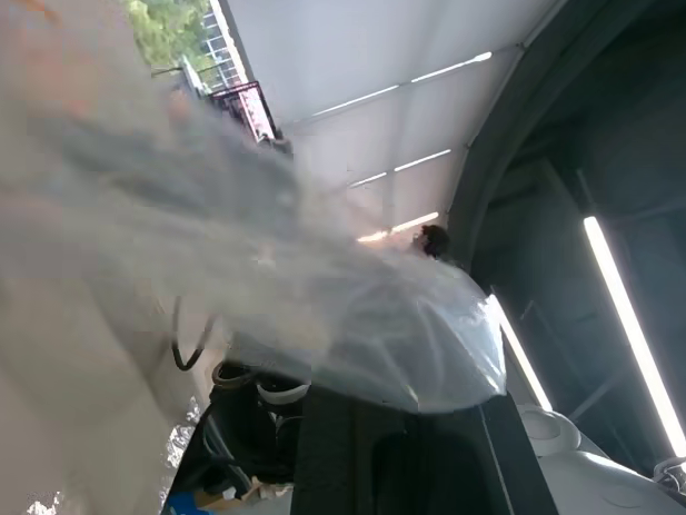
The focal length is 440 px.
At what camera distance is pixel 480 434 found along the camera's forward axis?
2.36 inches

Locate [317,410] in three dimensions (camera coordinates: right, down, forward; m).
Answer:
(-0.004, 0.023, 0.063)

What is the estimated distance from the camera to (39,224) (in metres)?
0.17

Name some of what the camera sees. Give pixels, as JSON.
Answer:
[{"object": "crinkled film", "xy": [358, 316]}]

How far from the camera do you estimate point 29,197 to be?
163 millimetres

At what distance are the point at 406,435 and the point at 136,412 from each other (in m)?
0.26

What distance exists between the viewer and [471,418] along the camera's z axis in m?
0.06

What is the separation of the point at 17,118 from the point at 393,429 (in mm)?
178

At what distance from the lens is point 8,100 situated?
0.17 m

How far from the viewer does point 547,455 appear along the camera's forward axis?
282 millimetres

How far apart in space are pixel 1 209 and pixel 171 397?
0.20m

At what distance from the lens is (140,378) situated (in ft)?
0.95

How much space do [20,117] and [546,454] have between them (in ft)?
1.11

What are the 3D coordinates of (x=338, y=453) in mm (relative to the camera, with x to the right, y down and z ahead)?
(-1, 26, 58)

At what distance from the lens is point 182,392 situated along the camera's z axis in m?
0.34
